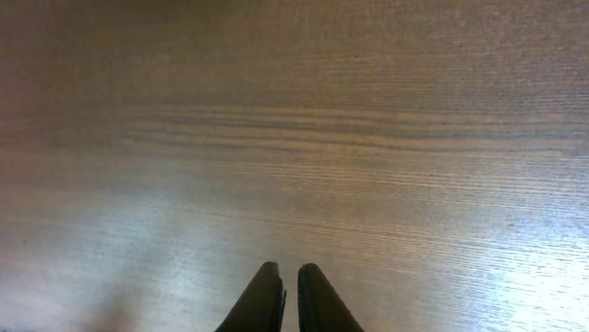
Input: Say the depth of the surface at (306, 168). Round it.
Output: I'd estimate 28 cm.
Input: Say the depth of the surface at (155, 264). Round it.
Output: I'd estimate 36 cm.
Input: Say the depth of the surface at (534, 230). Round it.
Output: I'd estimate 24 cm.
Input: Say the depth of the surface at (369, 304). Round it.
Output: I'd estimate 29 cm.
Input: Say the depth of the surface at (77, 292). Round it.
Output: I'd estimate 42 cm.
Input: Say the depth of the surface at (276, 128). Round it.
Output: I'd estimate 28 cm.
